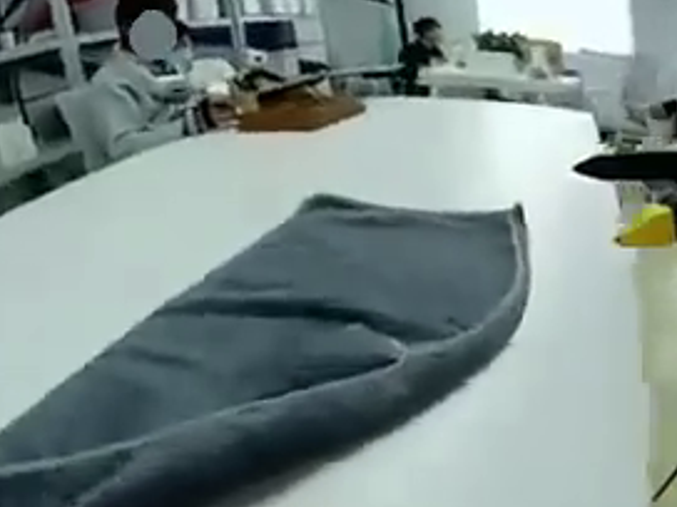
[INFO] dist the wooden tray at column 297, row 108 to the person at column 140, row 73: 0.56 m
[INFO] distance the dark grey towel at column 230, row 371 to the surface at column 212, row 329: 0.07 m
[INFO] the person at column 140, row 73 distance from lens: 1.59 m
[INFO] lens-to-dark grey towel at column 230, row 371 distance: 0.39 m
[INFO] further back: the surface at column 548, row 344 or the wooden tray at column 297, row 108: the wooden tray at column 297, row 108
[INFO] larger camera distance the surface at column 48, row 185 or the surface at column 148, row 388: the surface at column 48, row 185
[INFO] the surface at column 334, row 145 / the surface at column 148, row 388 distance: 0.91 m
